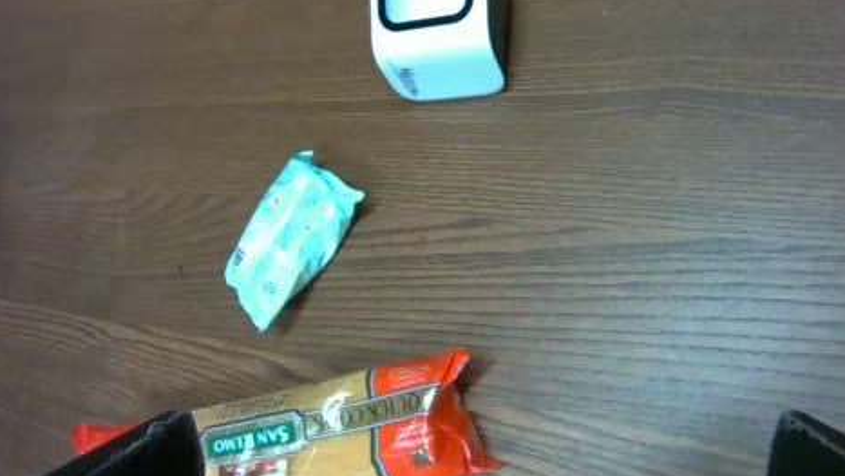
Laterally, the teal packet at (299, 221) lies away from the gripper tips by 13.9 cm left.
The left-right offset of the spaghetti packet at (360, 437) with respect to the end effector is 7.5 cm left.
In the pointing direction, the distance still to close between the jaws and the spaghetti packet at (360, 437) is 19.8 cm.
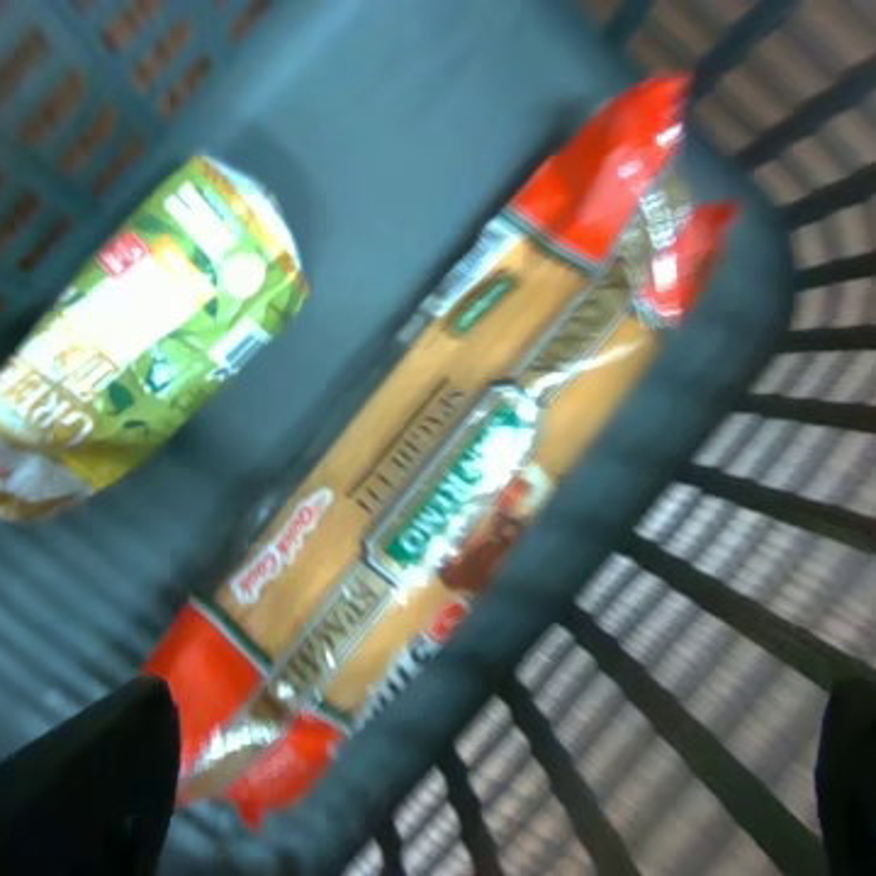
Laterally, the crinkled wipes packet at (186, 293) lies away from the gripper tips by 9.8 cm left.
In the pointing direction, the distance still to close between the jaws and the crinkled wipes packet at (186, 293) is 18.4 cm.
